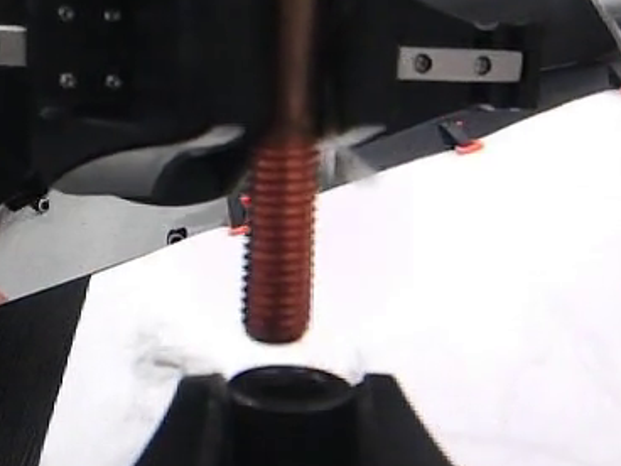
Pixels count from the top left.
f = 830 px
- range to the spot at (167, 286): 618 mm
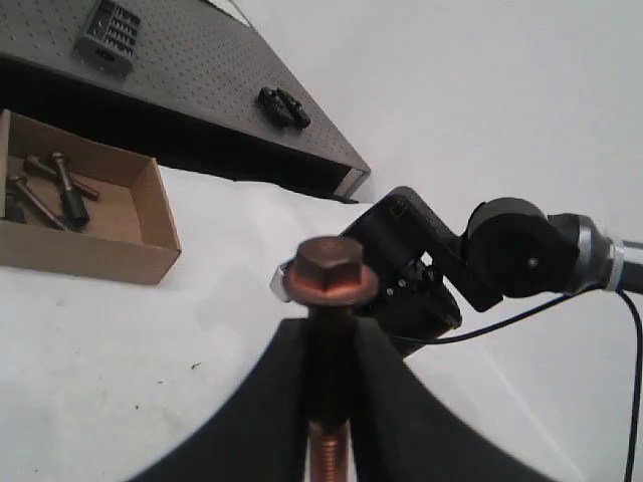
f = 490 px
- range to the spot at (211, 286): 529 mm
